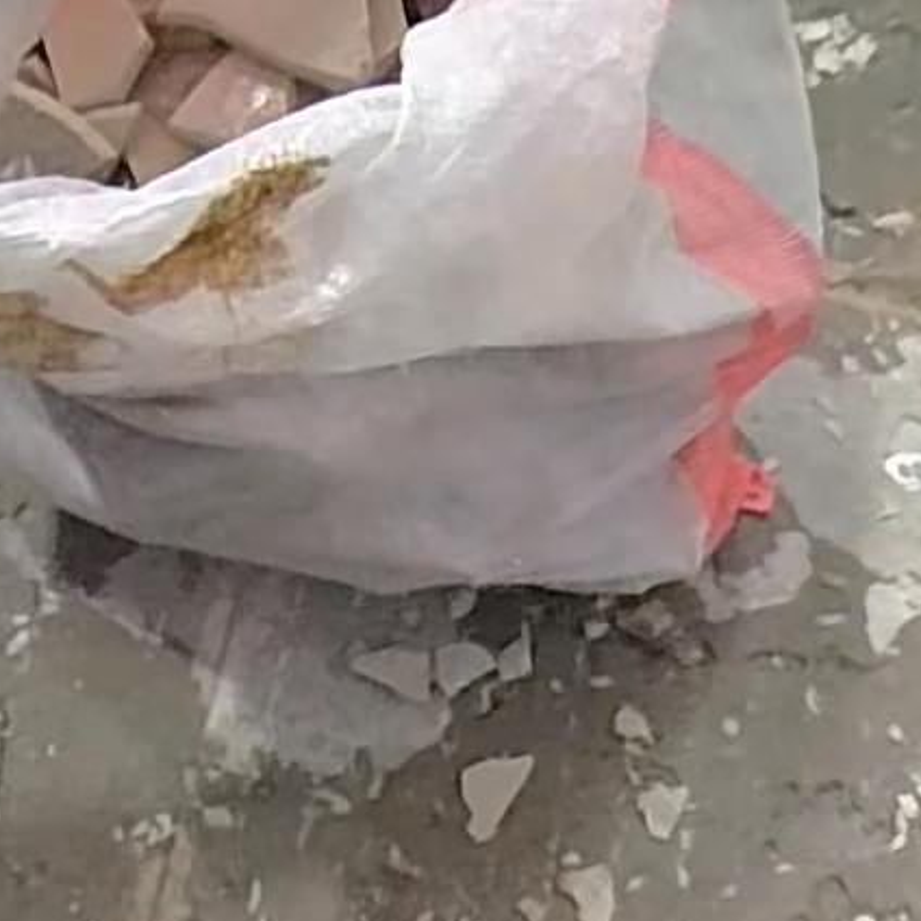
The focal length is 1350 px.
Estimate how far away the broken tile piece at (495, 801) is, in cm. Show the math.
Endpoints: (526, 754), (473, 842)
Actual span ≈ 4.8 cm
Apparent span = √((526 - 473)² + (842 - 754)²) = 103 px
Distance from the camera = focal length × actual span / apparent span = 1350 × 4.8 / 103 = 62.9 cm
